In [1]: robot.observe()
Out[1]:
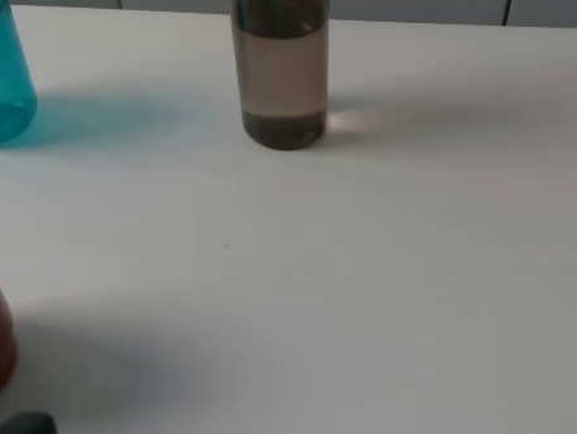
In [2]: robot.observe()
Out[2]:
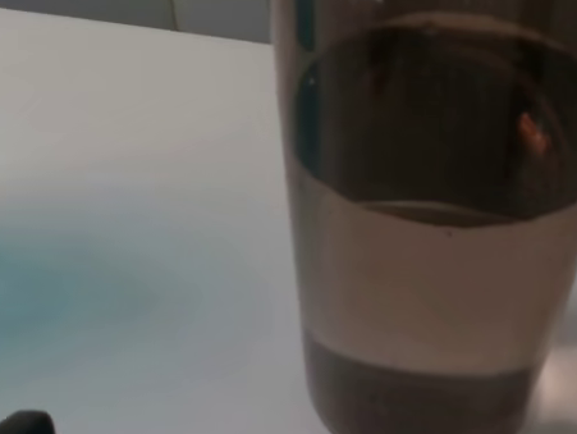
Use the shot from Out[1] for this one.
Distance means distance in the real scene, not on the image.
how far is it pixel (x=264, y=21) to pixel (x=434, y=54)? About 20.6 centimetres
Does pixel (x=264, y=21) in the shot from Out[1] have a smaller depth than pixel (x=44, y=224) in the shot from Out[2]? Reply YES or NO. NO
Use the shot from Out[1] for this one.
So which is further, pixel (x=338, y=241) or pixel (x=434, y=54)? Pixel (x=434, y=54)
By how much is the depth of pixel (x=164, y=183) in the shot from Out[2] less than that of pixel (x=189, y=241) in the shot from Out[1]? 18.5 centimetres
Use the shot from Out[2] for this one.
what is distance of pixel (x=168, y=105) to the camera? About 33.9 centimetres
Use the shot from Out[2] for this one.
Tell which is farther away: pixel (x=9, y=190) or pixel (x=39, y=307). Pixel (x=9, y=190)
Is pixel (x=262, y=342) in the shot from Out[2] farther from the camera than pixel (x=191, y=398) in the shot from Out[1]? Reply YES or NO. NO
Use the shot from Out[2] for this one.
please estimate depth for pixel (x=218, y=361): About 24.1 centimetres
